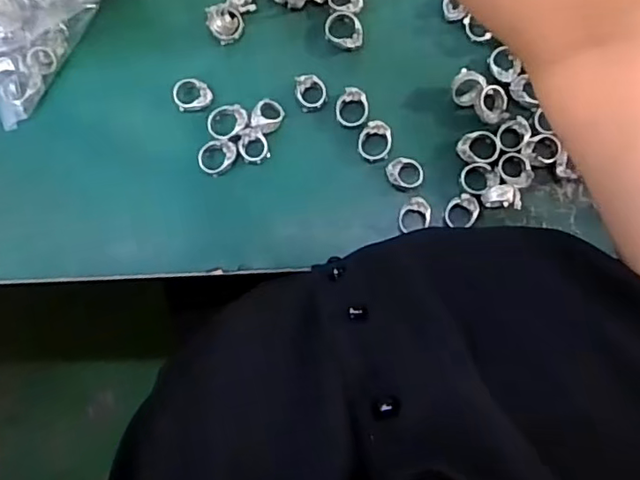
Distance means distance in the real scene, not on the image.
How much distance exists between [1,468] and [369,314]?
4.020ft

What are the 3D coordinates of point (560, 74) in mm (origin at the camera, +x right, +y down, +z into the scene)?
(107, -73, 244)

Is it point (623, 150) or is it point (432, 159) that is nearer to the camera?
point (623, 150)

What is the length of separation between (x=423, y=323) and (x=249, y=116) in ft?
0.851

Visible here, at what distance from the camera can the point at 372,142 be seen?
0.430m

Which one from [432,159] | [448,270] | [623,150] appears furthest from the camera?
[432,159]

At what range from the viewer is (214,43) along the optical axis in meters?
0.459

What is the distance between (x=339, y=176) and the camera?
441 mm

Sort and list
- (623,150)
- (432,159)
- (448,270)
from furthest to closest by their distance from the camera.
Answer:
(432,159) > (448,270) > (623,150)

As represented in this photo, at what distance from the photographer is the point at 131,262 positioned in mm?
440

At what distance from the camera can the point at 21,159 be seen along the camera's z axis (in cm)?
46.1

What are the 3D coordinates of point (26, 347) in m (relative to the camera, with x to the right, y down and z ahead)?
(-0.627, 0.229, 1.178)

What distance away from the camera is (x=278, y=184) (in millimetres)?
444

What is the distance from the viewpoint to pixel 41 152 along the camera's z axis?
46.1 cm

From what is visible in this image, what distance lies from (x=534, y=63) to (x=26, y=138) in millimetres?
402

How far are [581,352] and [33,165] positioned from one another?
43.3 centimetres

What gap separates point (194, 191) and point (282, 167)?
0.243 ft

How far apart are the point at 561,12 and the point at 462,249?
11.7 cm

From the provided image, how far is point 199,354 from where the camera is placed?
0.281 metres

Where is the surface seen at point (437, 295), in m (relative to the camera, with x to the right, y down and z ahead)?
(0.054, 0.025, 0.255)

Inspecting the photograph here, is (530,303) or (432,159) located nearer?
(530,303)

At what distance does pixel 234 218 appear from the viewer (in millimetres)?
443

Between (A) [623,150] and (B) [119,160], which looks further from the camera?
(B) [119,160]
